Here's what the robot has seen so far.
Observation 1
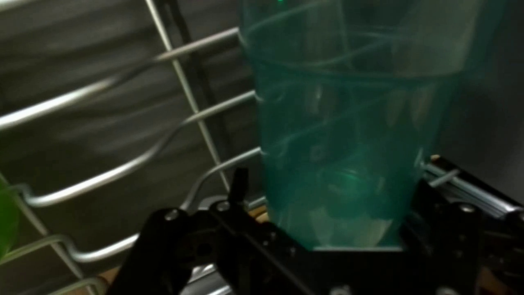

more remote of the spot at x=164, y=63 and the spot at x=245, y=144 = the spot at x=245, y=144
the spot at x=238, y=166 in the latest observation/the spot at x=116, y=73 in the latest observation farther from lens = the spot at x=238, y=166 in the latest observation
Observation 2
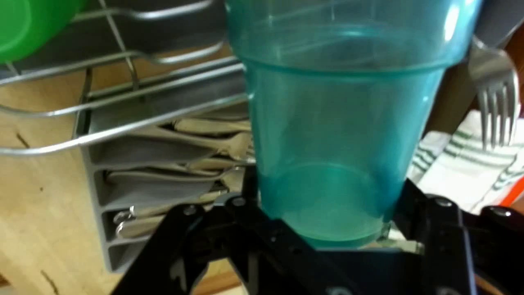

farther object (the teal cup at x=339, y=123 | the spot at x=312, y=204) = the spot at x=312, y=204
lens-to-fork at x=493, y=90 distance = 0.194 meters
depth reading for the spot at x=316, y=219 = 0.132 meters
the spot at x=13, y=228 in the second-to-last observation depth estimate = 0.132 meters
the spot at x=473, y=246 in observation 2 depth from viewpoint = 0.114 meters
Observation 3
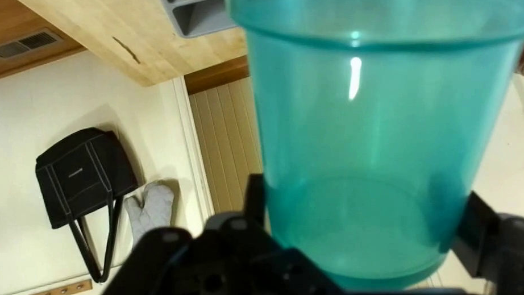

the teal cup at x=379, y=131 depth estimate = 0.109 meters
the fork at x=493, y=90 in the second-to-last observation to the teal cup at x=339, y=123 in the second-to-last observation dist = 0.151 meters
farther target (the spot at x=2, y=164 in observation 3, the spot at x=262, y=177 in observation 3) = the spot at x=2, y=164 in observation 3
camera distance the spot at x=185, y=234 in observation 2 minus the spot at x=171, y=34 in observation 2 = -0.142 meters
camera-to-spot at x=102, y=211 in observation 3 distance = 2.125 meters
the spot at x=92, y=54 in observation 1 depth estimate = 0.141 meters
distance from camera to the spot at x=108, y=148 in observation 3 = 2.032 meters
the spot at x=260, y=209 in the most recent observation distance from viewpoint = 0.133 meters
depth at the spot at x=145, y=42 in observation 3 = 0.575 meters
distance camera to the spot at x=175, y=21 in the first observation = 0.144 meters
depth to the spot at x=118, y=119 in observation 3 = 2.136 meters
